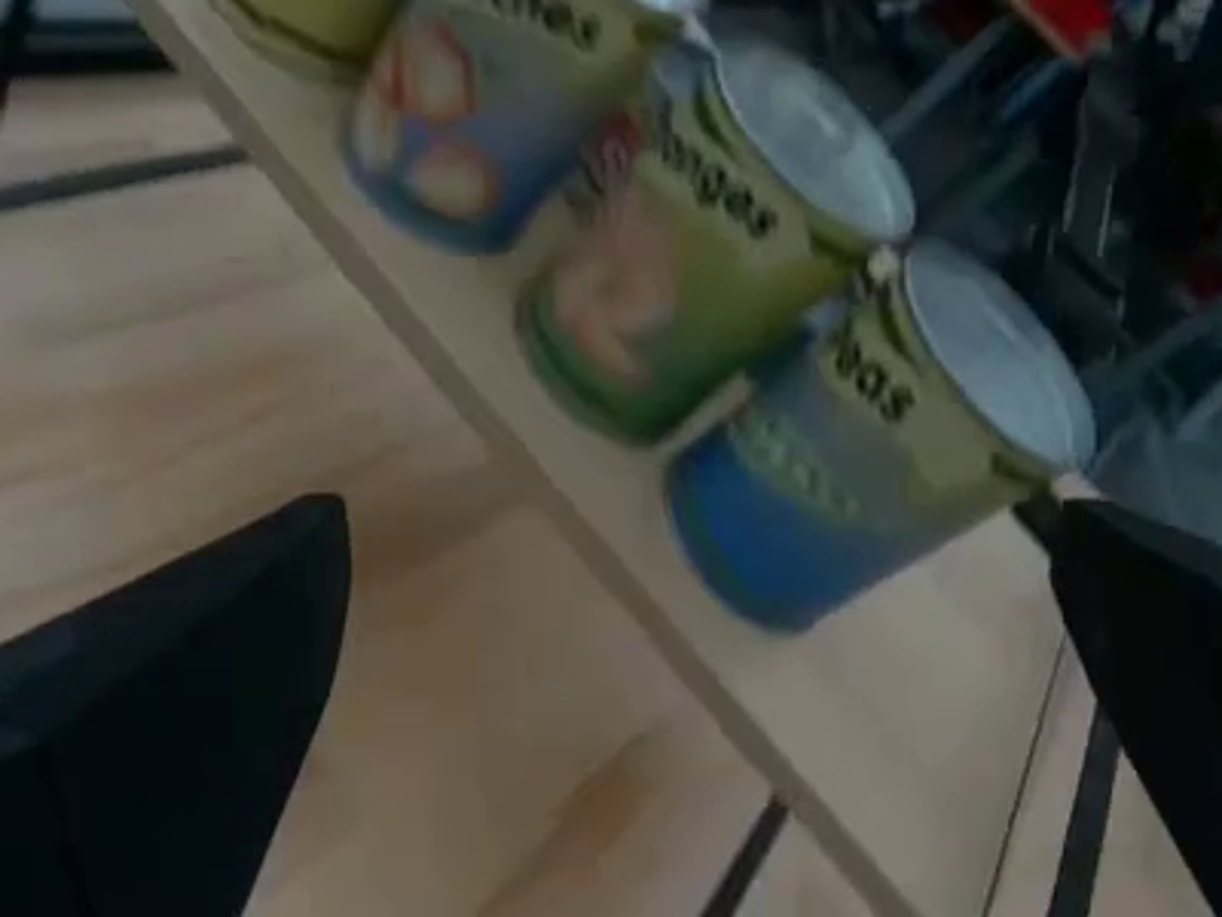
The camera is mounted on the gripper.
- Hooking the silvery round lid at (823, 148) and towing it rightward across the picture would take it which way, away from the centre or toward the centre?
- Away from the centre
- Rotating the image by a full turn, which half holds the silvery round lid, left or right?
- Right
